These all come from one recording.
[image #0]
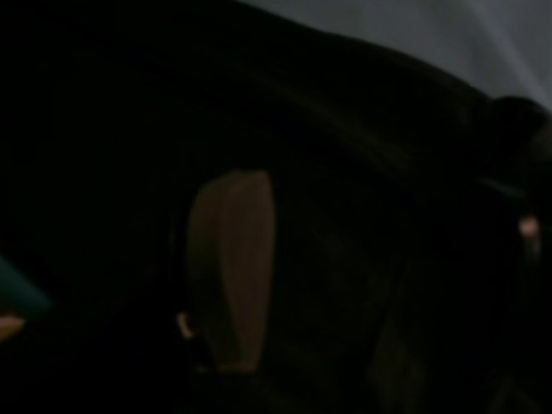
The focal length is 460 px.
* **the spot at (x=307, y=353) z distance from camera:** 21.0 cm
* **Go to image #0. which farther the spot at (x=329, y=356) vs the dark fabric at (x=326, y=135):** the dark fabric at (x=326, y=135)
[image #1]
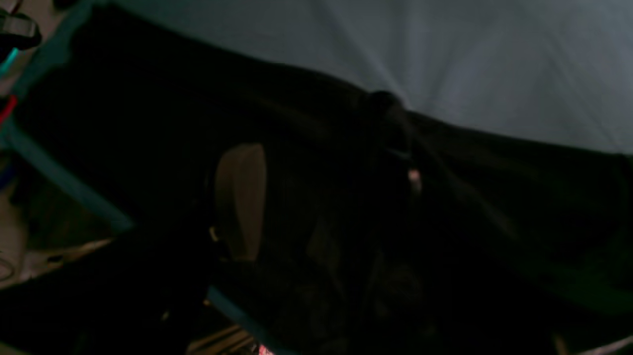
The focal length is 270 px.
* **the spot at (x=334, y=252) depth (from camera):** 20.9 cm
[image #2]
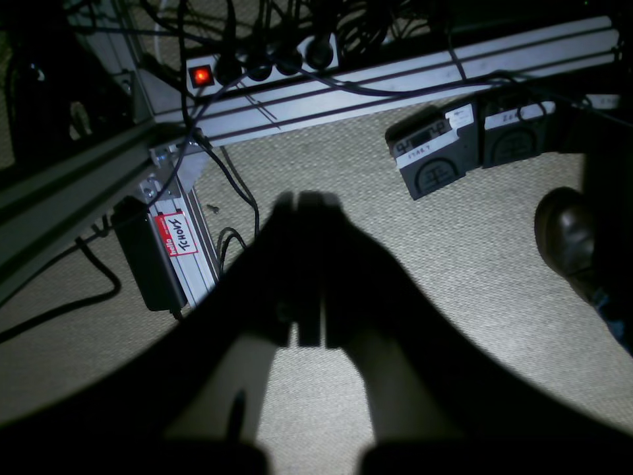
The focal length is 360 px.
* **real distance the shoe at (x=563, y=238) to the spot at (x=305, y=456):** 87.0 cm
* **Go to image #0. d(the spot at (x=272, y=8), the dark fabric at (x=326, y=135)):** 11.9 cm
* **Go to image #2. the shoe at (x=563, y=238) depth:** 62.7 cm
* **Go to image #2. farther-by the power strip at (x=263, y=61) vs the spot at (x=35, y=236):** 21.0 cm
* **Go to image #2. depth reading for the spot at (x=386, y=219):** 65.9 cm
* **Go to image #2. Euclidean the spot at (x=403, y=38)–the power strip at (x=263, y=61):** 19.2 cm
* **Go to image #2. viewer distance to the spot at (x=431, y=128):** 54.3 cm
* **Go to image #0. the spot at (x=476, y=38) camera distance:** 25.7 cm
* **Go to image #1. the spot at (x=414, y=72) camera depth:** 25.8 cm
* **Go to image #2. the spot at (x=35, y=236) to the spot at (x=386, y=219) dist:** 51.4 cm
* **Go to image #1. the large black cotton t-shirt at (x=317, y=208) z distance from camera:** 22.5 cm
